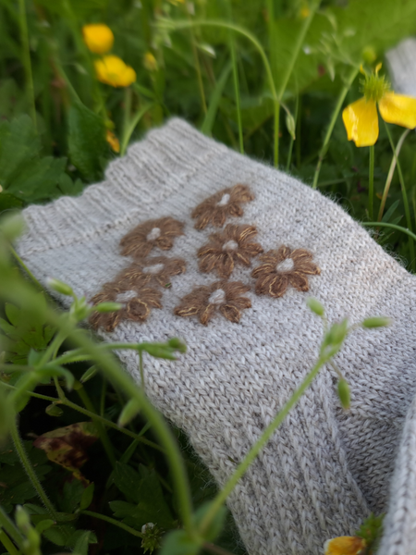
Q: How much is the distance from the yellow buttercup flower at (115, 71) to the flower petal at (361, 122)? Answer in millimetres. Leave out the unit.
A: 127
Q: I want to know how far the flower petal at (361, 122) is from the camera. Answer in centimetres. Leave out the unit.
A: 23.1
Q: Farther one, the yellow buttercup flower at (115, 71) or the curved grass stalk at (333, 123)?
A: yellow buttercup flower
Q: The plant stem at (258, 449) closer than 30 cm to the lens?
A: yes
